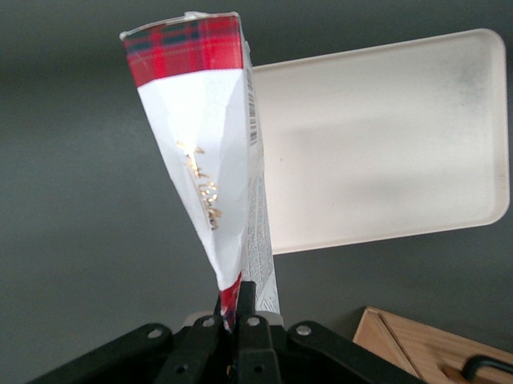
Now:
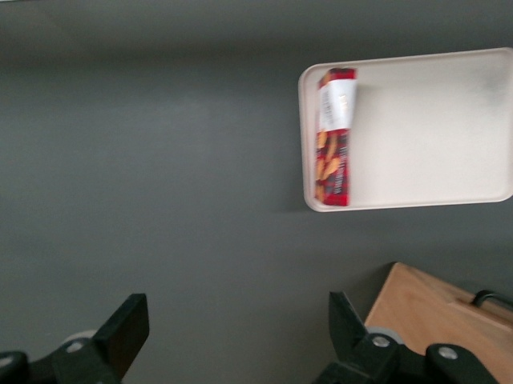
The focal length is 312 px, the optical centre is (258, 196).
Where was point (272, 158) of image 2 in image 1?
hidden
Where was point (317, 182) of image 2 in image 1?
hidden
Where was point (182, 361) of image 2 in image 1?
out of view
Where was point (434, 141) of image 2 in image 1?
[401, 155]
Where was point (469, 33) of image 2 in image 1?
[432, 13]
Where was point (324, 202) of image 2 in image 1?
hidden
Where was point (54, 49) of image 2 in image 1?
out of view
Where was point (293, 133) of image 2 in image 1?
hidden
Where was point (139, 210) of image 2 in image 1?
[43, 268]
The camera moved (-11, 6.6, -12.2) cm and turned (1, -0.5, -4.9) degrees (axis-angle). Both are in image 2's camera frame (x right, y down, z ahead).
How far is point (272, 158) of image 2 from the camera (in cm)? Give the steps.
In image 1: hidden, so can't triangulate
Depth by eye ≈ 58.4 cm
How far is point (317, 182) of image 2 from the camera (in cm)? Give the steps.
In image 1: hidden, so can't triangulate
Depth by eye ≈ 54.9 cm
